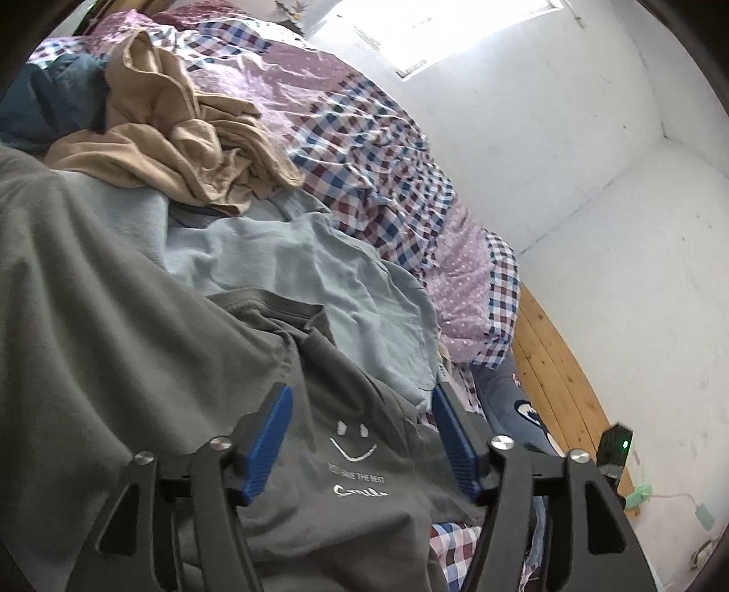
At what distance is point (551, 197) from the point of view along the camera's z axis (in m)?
1.23

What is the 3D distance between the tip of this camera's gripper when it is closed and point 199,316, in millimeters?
101

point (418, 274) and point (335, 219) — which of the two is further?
point (418, 274)

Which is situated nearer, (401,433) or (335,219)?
(401,433)

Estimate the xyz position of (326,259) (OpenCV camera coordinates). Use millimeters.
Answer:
(-46, -81, 393)

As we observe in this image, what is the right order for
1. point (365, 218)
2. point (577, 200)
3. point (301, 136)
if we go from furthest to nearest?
point (577, 200) > point (365, 218) > point (301, 136)

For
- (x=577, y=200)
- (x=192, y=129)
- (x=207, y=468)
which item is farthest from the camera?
(x=577, y=200)

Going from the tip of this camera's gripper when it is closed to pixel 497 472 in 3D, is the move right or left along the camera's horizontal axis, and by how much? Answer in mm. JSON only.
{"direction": "right", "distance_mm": 40}

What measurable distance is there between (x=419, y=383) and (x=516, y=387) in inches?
26.27

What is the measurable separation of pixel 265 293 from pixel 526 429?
2.795ft

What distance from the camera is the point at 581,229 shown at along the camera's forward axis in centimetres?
121.3

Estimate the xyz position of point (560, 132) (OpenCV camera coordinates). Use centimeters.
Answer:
(106.7, -97.3, 95.5)

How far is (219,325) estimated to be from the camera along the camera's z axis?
0.523ft

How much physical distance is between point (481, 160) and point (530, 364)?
0.97 meters

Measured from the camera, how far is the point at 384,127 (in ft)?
2.10

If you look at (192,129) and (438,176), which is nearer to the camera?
(192,129)

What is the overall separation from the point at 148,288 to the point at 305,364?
0.14m

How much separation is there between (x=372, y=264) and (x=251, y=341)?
1.103 ft

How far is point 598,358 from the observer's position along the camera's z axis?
0.87 metres

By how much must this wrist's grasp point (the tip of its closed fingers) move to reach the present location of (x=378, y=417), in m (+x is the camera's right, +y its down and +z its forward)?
(0.020, 0.064, 0.131)

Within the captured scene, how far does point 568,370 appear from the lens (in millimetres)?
930

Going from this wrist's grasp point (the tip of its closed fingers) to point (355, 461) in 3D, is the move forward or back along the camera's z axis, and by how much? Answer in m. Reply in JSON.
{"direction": "forward", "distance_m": 0.098}

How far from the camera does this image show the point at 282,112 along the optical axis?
17.58 inches

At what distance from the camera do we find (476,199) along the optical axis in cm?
123.8

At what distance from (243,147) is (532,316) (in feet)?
4.43

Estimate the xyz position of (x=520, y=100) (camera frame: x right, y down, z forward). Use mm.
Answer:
(767, -1028, 869)

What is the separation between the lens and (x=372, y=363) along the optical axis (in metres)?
0.35
